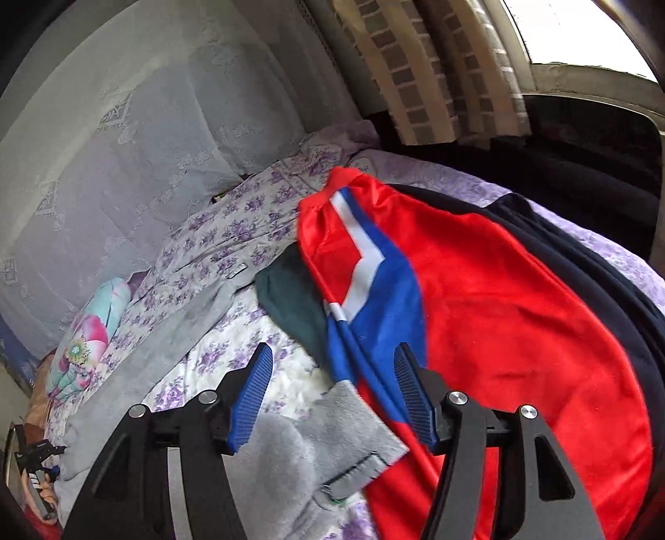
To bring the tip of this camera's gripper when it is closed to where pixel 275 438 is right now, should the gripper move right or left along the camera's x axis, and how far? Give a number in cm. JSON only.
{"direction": "left", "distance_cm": 4.4}

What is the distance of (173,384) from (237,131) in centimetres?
67.9

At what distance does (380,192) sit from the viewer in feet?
1.070

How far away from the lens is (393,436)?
13.1cm

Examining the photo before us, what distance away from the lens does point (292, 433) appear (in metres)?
0.157

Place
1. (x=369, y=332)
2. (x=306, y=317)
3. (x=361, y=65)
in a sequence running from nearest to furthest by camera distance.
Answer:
1. (x=369, y=332)
2. (x=306, y=317)
3. (x=361, y=65)

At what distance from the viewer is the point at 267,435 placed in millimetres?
164

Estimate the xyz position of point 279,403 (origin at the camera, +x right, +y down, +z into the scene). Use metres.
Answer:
(-0.051, 0.112, 0.215)

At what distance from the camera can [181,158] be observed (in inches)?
23.59

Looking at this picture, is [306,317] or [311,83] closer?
[306,317]

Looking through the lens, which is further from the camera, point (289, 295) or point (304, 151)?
point (304, 151)

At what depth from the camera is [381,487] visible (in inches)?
4.59

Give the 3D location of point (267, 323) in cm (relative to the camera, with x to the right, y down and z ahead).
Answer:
(-8.9, 5.4, 33.0)

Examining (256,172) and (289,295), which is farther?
(256,172)

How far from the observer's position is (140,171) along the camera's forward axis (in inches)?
23.04

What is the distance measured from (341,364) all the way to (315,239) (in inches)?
7.54

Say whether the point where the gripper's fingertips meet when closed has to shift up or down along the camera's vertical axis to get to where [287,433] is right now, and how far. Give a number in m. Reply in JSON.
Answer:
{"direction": "down", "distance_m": 0.071}

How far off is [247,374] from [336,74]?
2.884 feet

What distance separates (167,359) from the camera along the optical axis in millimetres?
362

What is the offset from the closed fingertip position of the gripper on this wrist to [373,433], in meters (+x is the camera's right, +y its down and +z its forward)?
(0.023, 0.057, 0.008)

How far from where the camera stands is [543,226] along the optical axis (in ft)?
0.605

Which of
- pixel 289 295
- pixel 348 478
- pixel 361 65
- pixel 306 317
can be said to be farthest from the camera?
pixel 361 65

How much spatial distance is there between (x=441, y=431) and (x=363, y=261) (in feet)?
0.691

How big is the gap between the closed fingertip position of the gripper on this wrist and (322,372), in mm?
109

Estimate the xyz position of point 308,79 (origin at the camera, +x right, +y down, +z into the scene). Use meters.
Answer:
(-0.081, -0.639, 0.616)

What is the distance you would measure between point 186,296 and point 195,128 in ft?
1.601

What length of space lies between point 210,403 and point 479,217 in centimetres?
24.2
